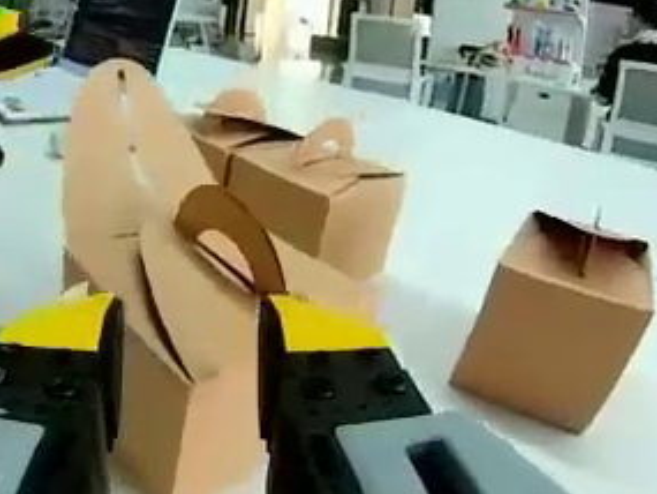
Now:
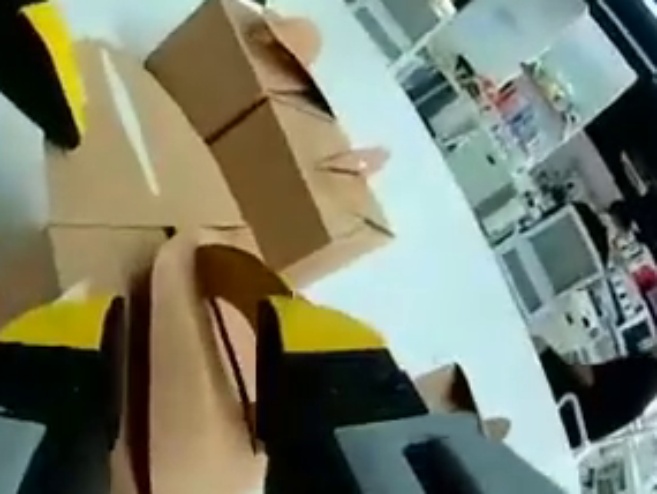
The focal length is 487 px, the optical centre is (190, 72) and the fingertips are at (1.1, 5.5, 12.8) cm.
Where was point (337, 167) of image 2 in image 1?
[314, 159]
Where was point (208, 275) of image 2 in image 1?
[193, 216]
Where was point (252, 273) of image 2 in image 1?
[239, 215]
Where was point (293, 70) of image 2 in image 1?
[249, 127]
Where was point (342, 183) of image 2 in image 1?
[325, 166]
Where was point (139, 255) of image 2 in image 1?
[142, 246]
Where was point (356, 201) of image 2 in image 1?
[341, 169]
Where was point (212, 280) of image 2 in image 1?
[198, 219]
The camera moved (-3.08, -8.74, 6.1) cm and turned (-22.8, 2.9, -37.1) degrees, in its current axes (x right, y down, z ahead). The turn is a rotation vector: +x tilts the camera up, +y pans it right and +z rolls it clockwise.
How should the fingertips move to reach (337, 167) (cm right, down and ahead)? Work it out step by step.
In image 1: (314, 159)
Lens distortion: small
Without the rotation = (314, 159) rotated by (22.8, -2.9, 37.1) degrees = (272, 25)
Disparity in y = 25 - 167 = -142 px
Pixels from centre = 25 - 72 = -47 px
Depth = (focal length * move down - pixels from centre * move ahead) / disparity = (487 * (-8.74) - (-47) * 6.1) / (-142) = (-4256.38 - (-286.7)) / (-142) = -3969.68 / (-142) = 28.0 cm
Right of the camera ~ 8.9 cm
Down from the camera ~ 5.7 cm
Offset = (right, down, depth) - fingertips = (8.9, 5.7, 28.0) - (1.1, 5.5, 12.8) = (7.8, 0.2, 15.2) cm
Would closing now pinch that exact spot? no
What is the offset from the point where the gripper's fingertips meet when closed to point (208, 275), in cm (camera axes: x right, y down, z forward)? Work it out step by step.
In image 1: (193, 216)
Lens distortion: small
Without the rotation = (193, 216) rotated by (22.8, -2.9, 37.1) degrees = (145, -3)
Disparity in y = -3 - 275 = -278 px
Pixels from centre = -3 - 72 = -75 px
Depth = (focal length * move down - pixels from centre * move ahead) / disparity = (487 * (-8.74) - (-75) * 6.1) / (-278) = (-4256.38 - (-457.5)) / (-278) = -3798.88 / (-278) = 13.7 cm
Right of the camera ~ 0.6 cm
Down from the camera ~ 6.1 cm
Offset = (right, down, depth) - fingertips = (0.6, 6.1, 13.7) - (1.1, 5.5, 12.8) = (-0.5, 0.6, 0.9) cm
Would closing now pinch that exact spot? maybe
